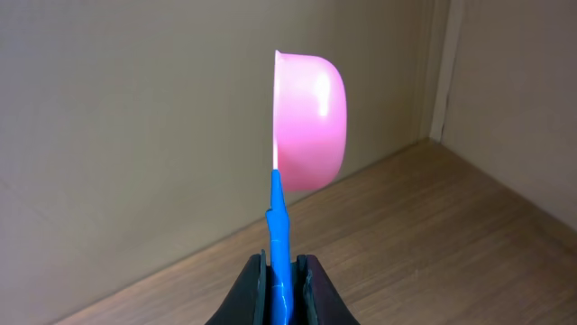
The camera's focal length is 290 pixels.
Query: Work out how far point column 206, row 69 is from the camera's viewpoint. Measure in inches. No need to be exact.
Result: Its depth is about 17 inches.
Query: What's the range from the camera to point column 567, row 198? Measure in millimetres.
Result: It's roughly 480 millimetres from the lens.
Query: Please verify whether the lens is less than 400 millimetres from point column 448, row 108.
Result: No
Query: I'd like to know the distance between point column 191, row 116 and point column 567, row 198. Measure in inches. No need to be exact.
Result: 25 inches
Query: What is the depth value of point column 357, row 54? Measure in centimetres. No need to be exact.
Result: I'd estimate 53 centimetres.
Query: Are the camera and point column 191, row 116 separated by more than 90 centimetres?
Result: No
